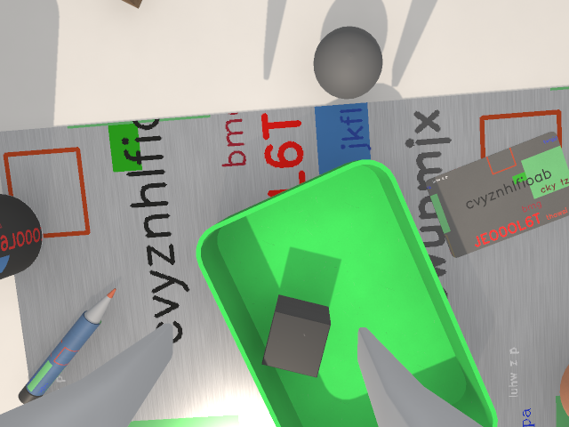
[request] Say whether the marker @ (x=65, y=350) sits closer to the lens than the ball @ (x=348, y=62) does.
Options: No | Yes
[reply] No
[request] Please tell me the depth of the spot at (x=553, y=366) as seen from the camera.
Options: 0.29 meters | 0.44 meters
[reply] 0.29 meters
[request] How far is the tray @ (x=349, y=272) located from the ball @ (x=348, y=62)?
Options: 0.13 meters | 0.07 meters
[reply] 0.13 meters
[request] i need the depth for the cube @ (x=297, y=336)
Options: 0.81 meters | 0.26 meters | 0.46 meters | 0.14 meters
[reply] 0.26 meters
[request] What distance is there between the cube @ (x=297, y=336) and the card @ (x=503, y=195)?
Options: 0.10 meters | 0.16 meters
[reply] 0.16 meters
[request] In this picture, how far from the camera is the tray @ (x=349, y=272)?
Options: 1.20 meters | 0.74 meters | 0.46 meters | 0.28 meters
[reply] 0.28 meters
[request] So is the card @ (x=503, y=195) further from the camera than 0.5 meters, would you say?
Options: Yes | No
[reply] No
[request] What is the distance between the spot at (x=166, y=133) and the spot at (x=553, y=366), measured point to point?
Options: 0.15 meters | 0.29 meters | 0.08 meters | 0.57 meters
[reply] 0.29 meters
